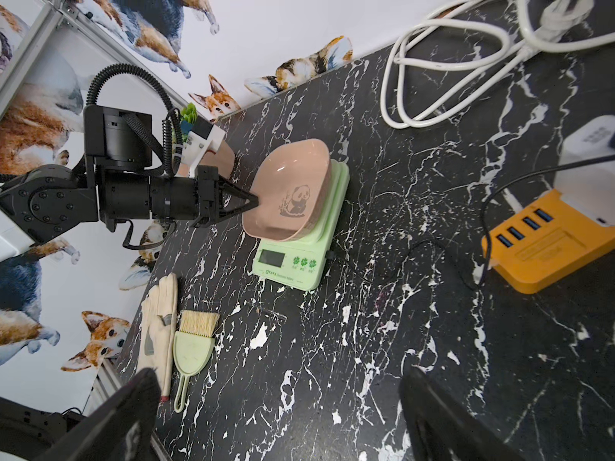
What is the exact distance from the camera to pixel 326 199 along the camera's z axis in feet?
1.173

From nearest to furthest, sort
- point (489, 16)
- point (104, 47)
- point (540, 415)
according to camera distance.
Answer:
point (540, 415), point (489, 16), point (104, 47)

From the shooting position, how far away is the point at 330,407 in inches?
11.54

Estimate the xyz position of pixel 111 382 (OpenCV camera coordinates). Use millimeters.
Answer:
(-494, 357, 592)

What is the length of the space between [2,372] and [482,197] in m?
0.955

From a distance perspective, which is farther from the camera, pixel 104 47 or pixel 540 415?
pixel 104 47

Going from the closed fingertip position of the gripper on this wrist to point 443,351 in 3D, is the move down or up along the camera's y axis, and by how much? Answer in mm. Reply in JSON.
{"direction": "down", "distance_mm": 55}

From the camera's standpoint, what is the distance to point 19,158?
0.526 metres

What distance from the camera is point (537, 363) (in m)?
0.222

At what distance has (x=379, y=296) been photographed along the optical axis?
1.016 ft

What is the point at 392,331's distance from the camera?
28.8 centimetres

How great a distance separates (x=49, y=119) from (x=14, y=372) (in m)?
0.563

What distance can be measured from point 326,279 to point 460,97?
0.271m

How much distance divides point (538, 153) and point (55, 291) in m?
0.915

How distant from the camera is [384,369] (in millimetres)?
278

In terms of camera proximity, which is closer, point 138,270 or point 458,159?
point 458,159

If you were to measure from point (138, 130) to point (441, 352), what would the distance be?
37.6 centimetres

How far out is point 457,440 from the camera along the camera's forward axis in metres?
0.071

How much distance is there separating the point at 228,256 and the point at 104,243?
1.357 feet

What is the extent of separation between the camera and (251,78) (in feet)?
2.099

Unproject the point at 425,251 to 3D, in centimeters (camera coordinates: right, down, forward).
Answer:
(12.8, 2.2, 30.1)

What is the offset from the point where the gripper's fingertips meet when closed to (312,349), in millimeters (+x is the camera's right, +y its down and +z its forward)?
(14, 91, 237)

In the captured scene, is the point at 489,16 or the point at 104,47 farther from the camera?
the point at 104,47

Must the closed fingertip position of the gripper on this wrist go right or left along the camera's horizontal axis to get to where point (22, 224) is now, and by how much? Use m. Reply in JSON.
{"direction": "left", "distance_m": 0.268}

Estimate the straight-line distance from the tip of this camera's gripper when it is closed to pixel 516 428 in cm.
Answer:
22.5

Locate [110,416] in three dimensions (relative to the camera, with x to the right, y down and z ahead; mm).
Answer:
(-51, 45, 60)

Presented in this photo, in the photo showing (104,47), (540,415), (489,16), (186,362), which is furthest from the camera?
(104,47)
